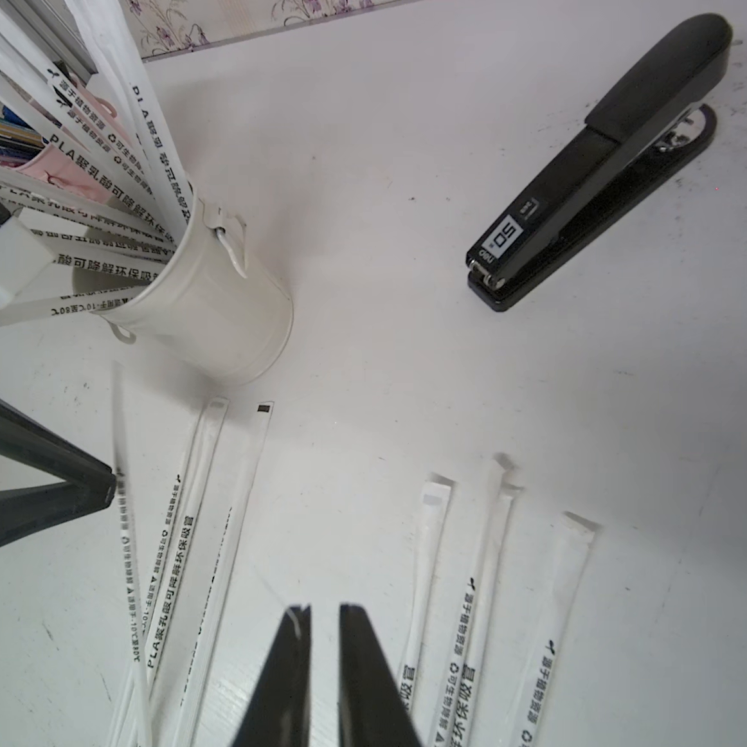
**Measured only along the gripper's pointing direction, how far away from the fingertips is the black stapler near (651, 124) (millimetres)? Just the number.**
177

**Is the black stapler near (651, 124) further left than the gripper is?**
No

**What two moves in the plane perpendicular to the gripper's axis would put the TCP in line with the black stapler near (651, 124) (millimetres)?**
right 160, up 99

